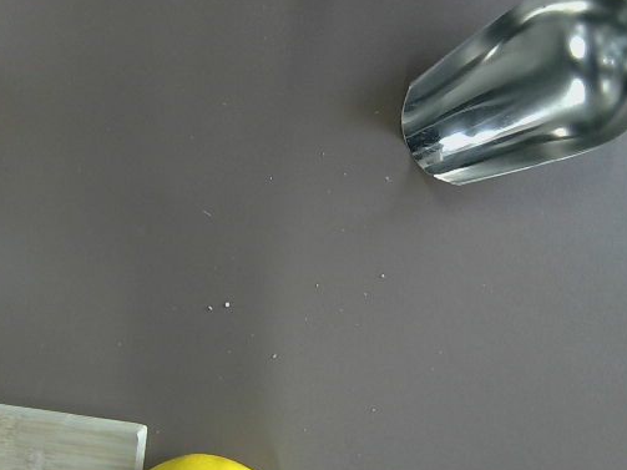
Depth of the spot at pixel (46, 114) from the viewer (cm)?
About 37.6 cm from the camera.
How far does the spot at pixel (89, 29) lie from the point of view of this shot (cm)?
Its depth is about 37.4 cm.
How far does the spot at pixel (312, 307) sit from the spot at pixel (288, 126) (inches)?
Around 4.7 in, point to point.
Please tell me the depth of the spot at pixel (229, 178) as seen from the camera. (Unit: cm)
37.5 cm from the camera.
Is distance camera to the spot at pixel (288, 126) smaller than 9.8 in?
No.
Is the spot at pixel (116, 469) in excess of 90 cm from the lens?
No.
